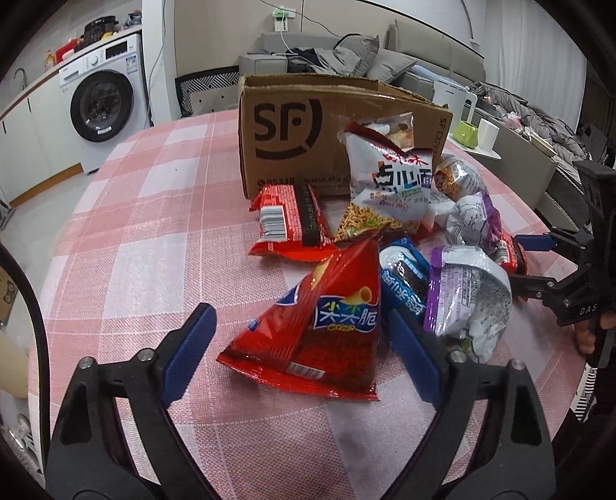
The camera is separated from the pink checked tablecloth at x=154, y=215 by 21.0 cm.
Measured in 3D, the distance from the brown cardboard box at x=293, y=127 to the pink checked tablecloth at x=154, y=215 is 16.3 cm.
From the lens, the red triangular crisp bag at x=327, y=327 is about 9.7 cm away.
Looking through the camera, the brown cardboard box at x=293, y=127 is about 17.3 cm away.
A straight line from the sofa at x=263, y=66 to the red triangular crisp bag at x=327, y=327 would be 136.7 cm long.
